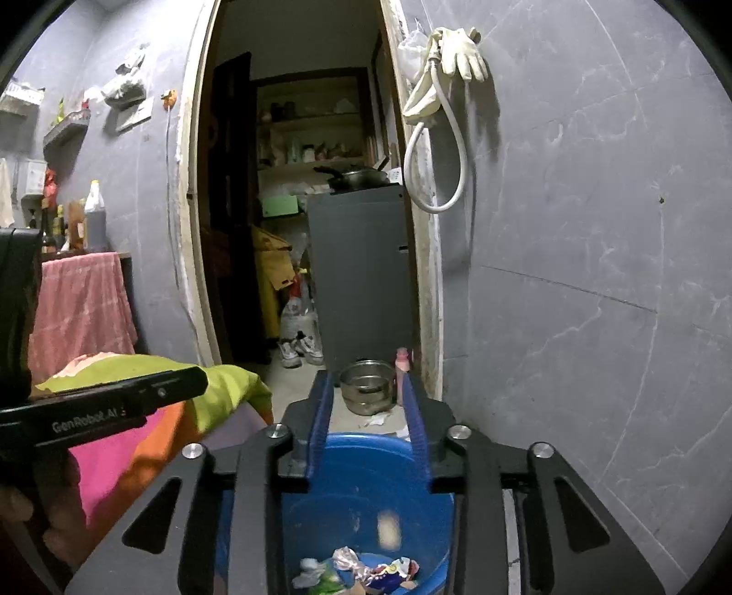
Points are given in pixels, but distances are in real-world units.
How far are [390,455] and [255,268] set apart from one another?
1320mm

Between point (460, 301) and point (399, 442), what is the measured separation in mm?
575

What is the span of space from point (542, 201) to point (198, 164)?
0.945 metres

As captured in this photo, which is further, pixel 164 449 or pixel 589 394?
pixel 589 394

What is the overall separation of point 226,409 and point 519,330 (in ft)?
1.901

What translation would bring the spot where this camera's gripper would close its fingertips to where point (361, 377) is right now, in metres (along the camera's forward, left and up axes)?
(0.976, 0.010, -0.252)

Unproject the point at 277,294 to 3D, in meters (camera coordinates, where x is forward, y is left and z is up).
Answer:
(1.724, 0.543, 0.068)

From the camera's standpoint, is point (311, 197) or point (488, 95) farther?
point (311, 197)

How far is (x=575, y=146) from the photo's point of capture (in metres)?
0.297

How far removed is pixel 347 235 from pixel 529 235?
0.747 meters

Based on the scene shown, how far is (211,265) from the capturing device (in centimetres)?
82.7

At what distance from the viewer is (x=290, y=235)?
1.834 m

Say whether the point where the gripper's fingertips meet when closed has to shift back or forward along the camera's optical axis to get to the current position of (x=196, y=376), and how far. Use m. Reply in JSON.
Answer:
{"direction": "forward", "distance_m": 0.021}

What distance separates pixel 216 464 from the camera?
0.066 m

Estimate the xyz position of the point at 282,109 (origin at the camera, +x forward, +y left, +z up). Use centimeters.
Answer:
(170.2, 61.4, 149.6)

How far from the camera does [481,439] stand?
0.073m

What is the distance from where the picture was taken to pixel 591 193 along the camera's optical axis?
296 millimetres

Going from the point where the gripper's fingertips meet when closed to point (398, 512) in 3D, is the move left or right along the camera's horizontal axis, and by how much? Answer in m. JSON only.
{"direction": "right", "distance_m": 0.049}

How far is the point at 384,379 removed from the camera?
42.05 inches

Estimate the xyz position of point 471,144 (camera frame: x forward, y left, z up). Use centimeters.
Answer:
(62.6, -29.0, 43.0)

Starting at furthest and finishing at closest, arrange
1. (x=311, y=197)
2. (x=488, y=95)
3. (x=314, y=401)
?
1. (x=311, y=197)
2. (x=488, y=95)
3. (x=314, y=401)

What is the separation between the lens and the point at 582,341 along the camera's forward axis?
1.184ft

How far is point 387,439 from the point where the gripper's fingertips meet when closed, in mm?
245

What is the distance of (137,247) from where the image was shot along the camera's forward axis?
0.663 meters

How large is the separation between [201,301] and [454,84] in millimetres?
990

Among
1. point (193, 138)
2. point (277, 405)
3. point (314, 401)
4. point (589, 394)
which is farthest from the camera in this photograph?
point (277, 405)

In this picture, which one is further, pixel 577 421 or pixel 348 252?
pixel 348 252
